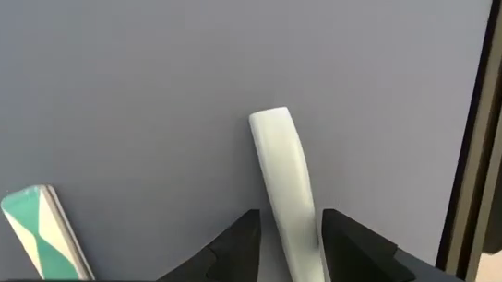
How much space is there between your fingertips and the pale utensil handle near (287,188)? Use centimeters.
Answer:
1.5
